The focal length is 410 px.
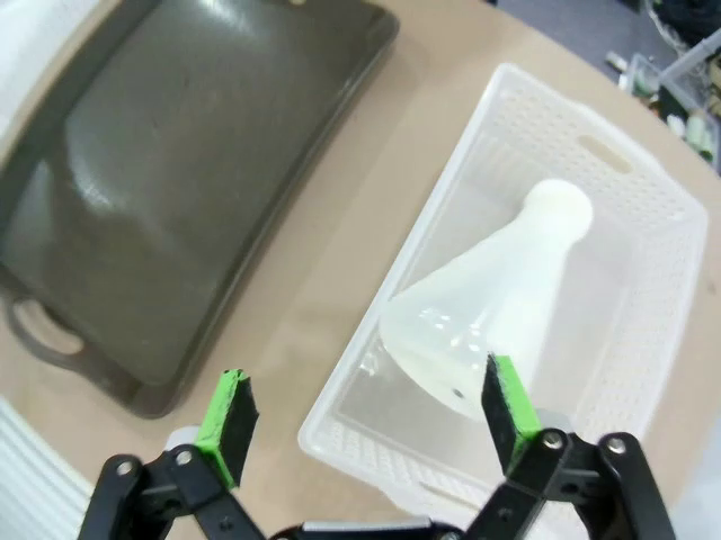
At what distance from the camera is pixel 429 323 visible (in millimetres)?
225

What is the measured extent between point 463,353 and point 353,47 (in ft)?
0.905

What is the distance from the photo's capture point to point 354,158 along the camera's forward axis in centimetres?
31.5

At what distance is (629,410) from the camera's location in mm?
240

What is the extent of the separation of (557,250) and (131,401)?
32.6 centimetres

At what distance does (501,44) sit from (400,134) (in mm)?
154

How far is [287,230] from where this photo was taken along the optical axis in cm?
30.6

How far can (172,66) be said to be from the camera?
0.314m

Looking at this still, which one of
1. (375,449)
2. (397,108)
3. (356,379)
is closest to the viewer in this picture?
(375,449)

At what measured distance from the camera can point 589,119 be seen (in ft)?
0.823

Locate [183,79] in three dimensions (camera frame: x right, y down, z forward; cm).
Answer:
(-16.1, -18.2, 31.3)

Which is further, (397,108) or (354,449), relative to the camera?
(397,108)

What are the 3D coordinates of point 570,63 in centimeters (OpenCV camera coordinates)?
(21.4, -22.3, 33.8)

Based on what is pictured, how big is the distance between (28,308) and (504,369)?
1.246 feet

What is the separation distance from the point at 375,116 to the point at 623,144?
20.1cm

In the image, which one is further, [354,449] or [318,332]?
[318,332]

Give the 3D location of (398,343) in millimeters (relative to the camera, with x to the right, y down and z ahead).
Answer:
(21, 36, 232)

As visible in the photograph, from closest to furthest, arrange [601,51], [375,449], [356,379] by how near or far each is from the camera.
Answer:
1. [375,449]
2. [356,379]
3. [601,51]

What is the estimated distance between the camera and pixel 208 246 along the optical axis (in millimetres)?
297

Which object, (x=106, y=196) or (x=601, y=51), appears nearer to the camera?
(x=106, y=196)

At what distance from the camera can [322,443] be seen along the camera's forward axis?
226 millimetres

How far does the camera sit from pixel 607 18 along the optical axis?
4.238 feet

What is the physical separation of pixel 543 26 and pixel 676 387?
1.504m
